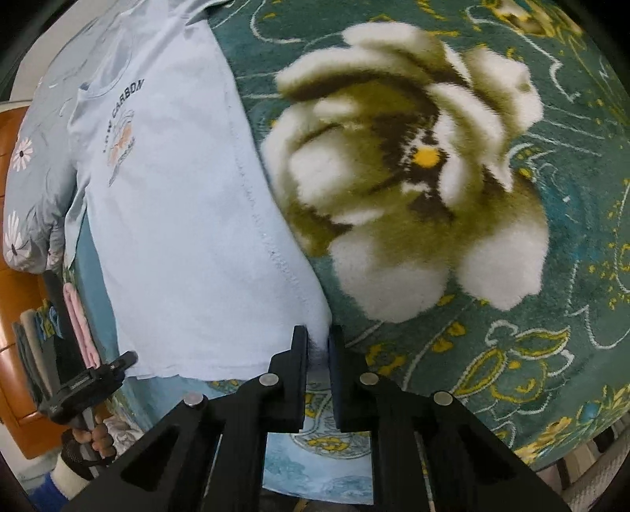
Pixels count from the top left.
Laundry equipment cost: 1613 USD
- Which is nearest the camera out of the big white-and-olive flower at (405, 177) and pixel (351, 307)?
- The big white-and-olive flower at (405, 177).
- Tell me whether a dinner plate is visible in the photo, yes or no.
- No, there is no dinner plate in view.
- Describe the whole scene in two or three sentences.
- A black gripper reaches toward the lower edge of a pale T-shirt spread on a green and teal blanket with a floral pattern. A grey garment with white daisies lies beside the shirt. At the left, a hand holds another black device near some folded cloth and an orange-brown surface.
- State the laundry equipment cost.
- 1613 USD
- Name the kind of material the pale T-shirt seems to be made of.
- Soft knit fabric, probably cotton
